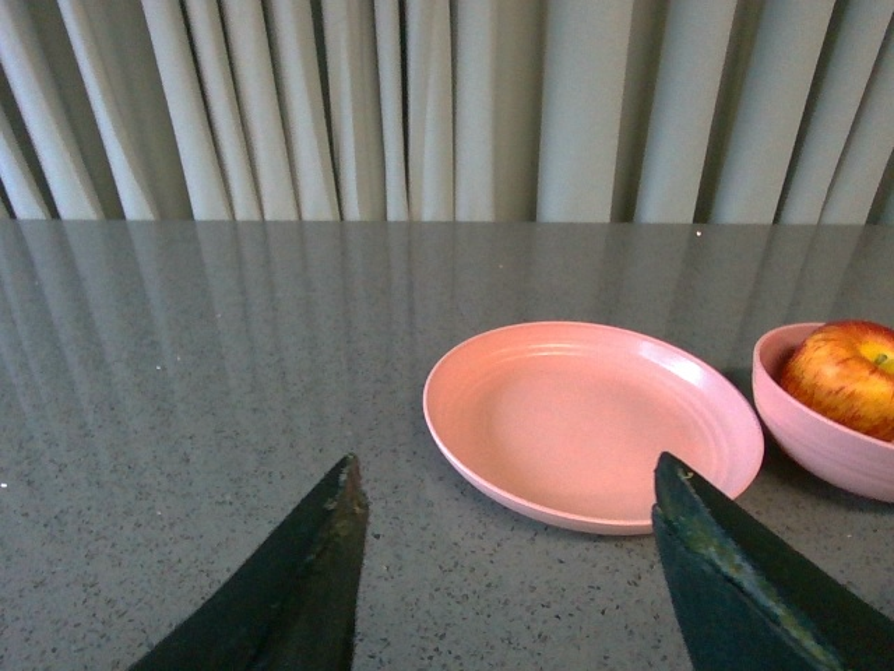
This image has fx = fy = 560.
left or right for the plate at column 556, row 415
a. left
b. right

b. right

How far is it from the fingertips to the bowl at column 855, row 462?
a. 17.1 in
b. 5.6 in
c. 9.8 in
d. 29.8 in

c. 9.8 in

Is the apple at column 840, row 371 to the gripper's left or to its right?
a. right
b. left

a. right

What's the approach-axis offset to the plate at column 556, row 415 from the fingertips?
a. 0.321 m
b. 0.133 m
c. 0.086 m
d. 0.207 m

d. 0.207 m

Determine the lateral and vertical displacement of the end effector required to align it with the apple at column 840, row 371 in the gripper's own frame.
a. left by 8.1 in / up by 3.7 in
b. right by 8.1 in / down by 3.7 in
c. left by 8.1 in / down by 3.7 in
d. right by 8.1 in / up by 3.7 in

b. right by 8.1 in / down by 3.7 in

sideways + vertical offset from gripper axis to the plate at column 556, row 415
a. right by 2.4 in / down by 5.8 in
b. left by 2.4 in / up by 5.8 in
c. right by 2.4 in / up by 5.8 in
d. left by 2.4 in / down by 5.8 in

a. right by 2.4 in / down by 5.8 in

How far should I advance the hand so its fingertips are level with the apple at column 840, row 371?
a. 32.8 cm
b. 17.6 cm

b. 17.6 cm

